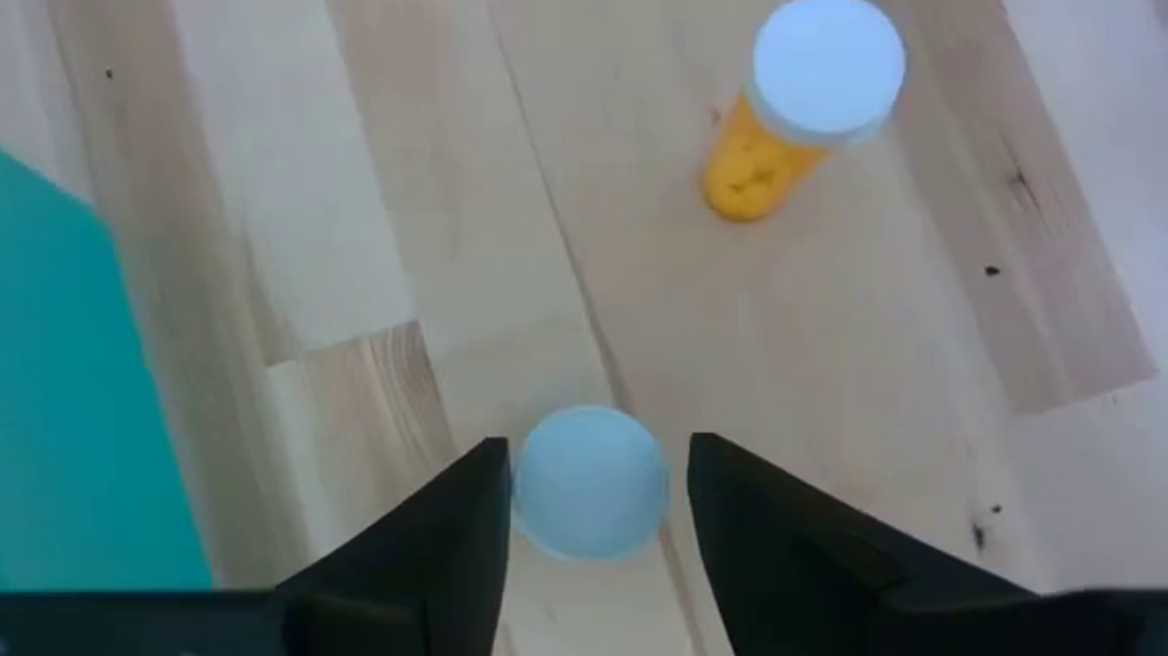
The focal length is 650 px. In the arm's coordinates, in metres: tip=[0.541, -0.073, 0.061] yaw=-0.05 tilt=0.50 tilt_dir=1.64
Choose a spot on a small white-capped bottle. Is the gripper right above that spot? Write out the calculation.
Small white-capped bottle: at (586, 483)
Going straight down, the gripper lands at: (595, 463)
Gap right in the image: about -0.002 m
Gap up in the image: about -0.003 m
Image right, in the arm's axes = (cos(yaw), sin(yaw)) = (cos(-0.05), sin(-0.05)) = (0.999, -0.050)
Image up, in the arm's axes = (-sin(yaw), cos(yaw)) = (0.050, 0.999)
Move = gap right * image right + gap up * image up = -0.002 * (0.999, -0.050) + (-0.003) * (0.050, 0.999) = (-0.002, -0.003) m
New position = tip + move = (0.541, -0.073) + (-0.002, -0.003) = (0.539, -0.076) m
Distance to move = sqrt((-0.002)^2 + (-0.003)^2) = 0.004 m
Lined up (within 0.02 m)? 0.004 < 0.02, so yes
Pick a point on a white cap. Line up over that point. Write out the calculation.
White cap: at (814, 96)
Going straight down, the gripper lands at: (595, 463)
Gap right in the image: about 0.040 m
Gap up in the image: about 0.064 m
Image right, in the arm's axes = (cos(yaw), sin(yaw)) = (cos(-0.05), sin(-0.05)) = (0.999, -0.050)
Image up, in the arm's axes = (-sin(yaw), cos(yaw)) = (0.050, 0.999)
Move = gap right * image right + gap up * image up = 0.040 * (0.999, -0.050) + 0.064 * (0.050, 0.999) = (0.043, 0.062) m
New position = tip + move = (0.541, -0.073) + (0.043, 0.062) = (0.584, -0.011) m
Distance to move = sqrt(0.043^2 + 0.062^2) = 0.075 m
Lined up before moving (within 0.02 m)? 0.075 >= 0.02, so no
